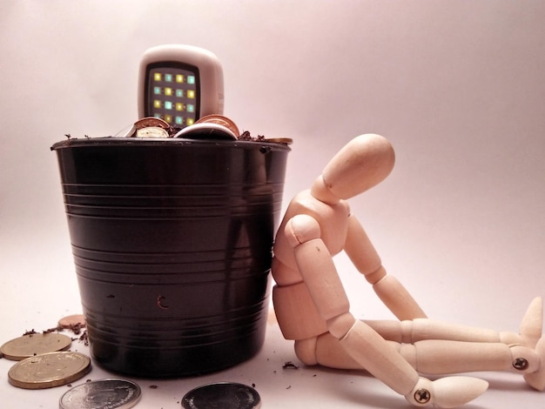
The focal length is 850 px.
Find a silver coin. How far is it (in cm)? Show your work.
Location: (206, 132)
Edges: (174, 135), (236, 136)
Span in pixels = √((236 − 174)² + (136 − 135)²) = 62 px
True span ≈ 1.9 cm
Distance from the camera = focal length × true span ÷ span in pixels = 850 × 1.9 ÷ 62 = 26.0 cm
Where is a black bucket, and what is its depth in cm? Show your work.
Location: (173, 249)
Edges: (164, 139), (180, 374)
Span in pixels = √((180 − 164)² + (374 − 139)²) = 236 px
True span ≈ 7.4 cm
Distance from the camera = focal length × true span ÷ span in pixels = 850 × 7.4 ÷ 236 = 26.7 cm
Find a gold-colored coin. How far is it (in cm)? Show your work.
Location: (49, 370)
Edges: (8, 378), (90, 363)
Span in pixels = √((90 − 8)² + (378 − 363)²) = 83 px
True span ≈ 2.7 cm
Distance from the camera = focal length × true span ÷ span in pixels = 850 × 2.7 ÷ 83 = 27.7 cm
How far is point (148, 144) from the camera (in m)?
0.26
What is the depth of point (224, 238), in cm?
27.0
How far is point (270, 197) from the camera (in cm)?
28.6
